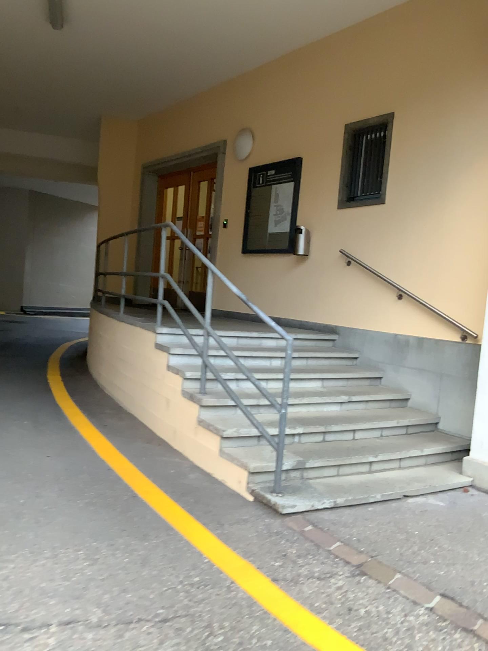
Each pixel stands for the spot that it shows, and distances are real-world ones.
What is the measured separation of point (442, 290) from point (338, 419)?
1.44 m

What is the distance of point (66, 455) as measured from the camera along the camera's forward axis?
12.7 ft

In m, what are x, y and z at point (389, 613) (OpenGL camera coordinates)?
(0.65, -1.30, -2.39)

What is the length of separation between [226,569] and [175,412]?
68.7 inches

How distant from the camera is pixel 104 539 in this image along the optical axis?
273cm

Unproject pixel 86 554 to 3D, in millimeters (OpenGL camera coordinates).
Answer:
(-747, -1125, -2580)

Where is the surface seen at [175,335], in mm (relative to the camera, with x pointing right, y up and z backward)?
(-610, -156, -4871)

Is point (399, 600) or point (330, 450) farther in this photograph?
point (330, 450)

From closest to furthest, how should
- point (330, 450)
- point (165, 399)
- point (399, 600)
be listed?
1. point (399, 600)
2. point (330, 450)
3. point (165, 399)

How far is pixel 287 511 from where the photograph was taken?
10.6ft

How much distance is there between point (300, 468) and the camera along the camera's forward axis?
3.70 meters

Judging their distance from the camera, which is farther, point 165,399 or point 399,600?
point 165,399

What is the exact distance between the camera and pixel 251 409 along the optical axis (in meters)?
4.03

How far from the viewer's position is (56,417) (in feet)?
15.4

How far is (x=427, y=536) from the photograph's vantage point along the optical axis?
3.11 meters

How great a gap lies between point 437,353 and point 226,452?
7.29ft

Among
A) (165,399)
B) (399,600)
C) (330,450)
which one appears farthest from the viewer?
(165,399)

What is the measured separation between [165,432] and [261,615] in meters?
2.15

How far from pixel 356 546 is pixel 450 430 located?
2.12m

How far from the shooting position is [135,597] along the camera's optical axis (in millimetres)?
2299

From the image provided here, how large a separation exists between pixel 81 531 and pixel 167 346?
222cm

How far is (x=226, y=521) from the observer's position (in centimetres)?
310
